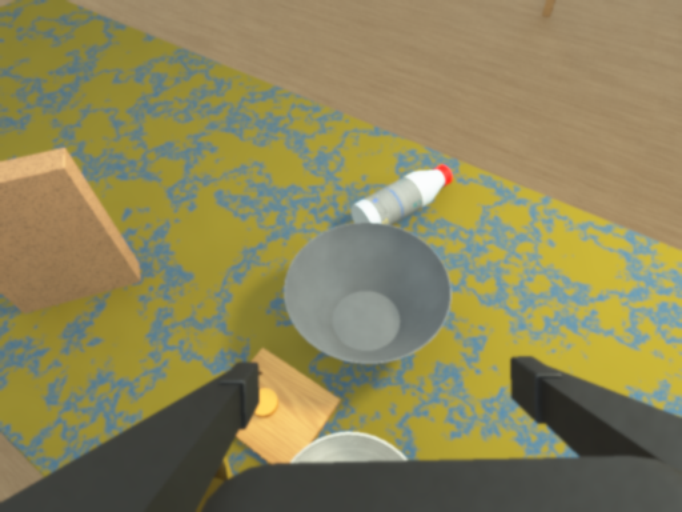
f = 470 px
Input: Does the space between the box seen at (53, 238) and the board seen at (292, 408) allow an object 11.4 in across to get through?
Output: no
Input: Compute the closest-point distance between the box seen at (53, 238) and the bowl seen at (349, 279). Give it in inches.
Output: 8.3 in
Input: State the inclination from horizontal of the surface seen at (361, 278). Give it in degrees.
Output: 52°
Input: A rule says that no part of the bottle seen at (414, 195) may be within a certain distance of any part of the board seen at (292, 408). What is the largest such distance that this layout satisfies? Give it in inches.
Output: 8.1 in
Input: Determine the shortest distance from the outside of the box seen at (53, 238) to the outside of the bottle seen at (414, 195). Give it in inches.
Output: 11.6 in
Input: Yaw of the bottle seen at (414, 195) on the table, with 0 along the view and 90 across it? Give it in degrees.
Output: 57°
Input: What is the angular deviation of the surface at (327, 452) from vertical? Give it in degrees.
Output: 27°
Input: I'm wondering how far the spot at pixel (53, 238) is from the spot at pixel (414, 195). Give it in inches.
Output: 17.3 in
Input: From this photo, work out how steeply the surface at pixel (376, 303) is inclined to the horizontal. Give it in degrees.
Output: 0°
